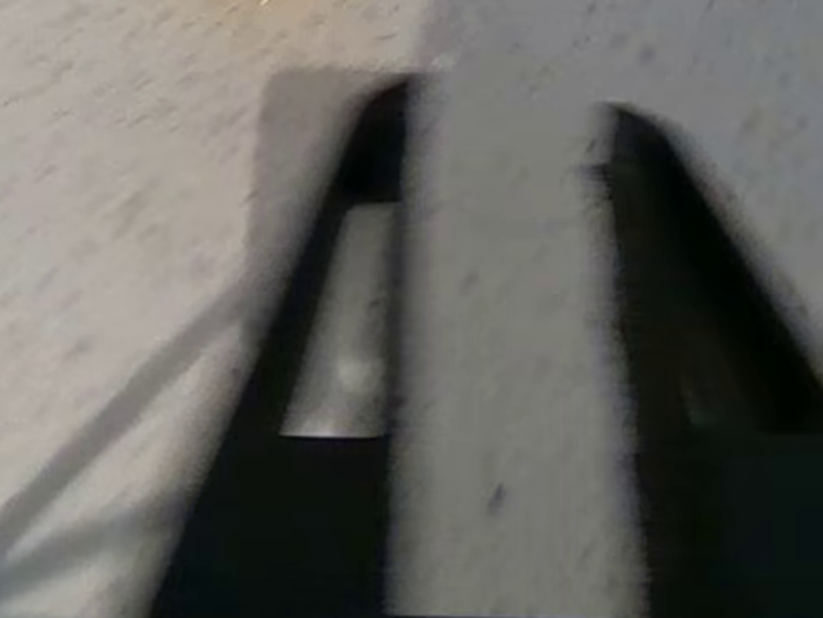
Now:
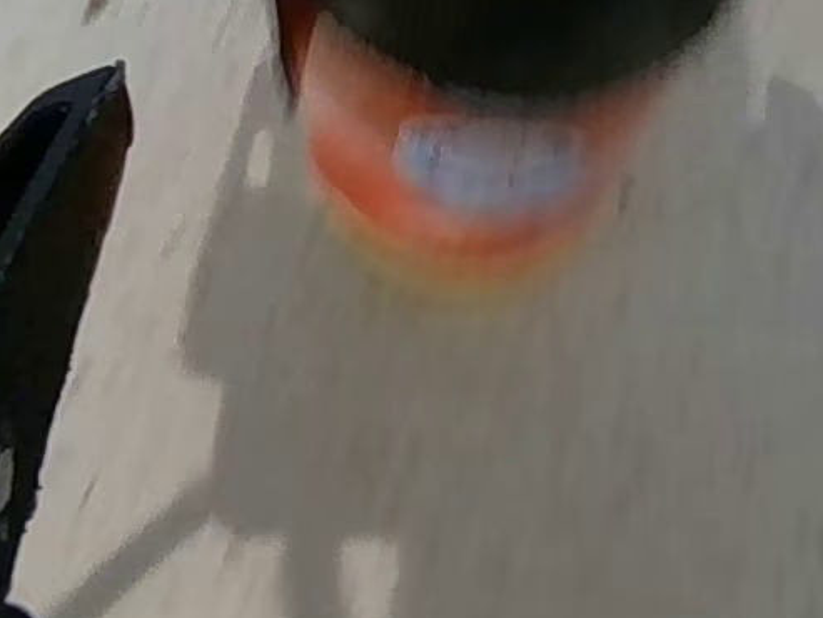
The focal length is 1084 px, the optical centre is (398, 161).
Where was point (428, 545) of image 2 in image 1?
[280, 187]
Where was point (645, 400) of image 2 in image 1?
[441, 56]
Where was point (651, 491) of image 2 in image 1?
[452, 124]
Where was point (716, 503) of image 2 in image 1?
[504, 125]
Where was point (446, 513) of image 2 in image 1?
[292, 162]
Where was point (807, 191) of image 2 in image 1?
out of view
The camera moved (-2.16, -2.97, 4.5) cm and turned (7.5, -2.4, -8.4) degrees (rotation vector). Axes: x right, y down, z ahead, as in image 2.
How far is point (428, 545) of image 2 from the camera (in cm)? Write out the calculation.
Same point in image 1: (280, 187)
Lens distortion: small
Corrected for the turn = (280, 187) rotated by (-7.5, 2.4, 8.4) degrees = (312, 315)
Shift in y = 315 − 545 = -230 px
Pixels from centre = 315 − 161 = 154 px
Depth = (focal length × move down − pixels from centre × move ahead) ÷ shift = (1084 × (-2.97) − 154 × 4.5) ÷ (-230) = (-3219.48 − 693) ÷ (-230) = -3912.48 ÷ (-230) = 17.0 cm
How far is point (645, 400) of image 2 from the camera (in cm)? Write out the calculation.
Same point in image 1: (441, 56)
Lens distortion: small
Corrected for the turn = (441, 56) rotated by (-7.5, 2.4, 8.4) degrees = (491, 208)
Shift in y = 208 − 400 = -192 px
Pixels from centre = 208 − 161 = 47 px
Depth = (focal length × move down − pixels from centre × move ahead) ÷ shift = (1084 × (-2.97) − 47 × 4.5) ÷ (-192) = (-3219.48 − 211.5) ÷ (-192) = -3430.98 ÷ (-192) = 17.9 cm
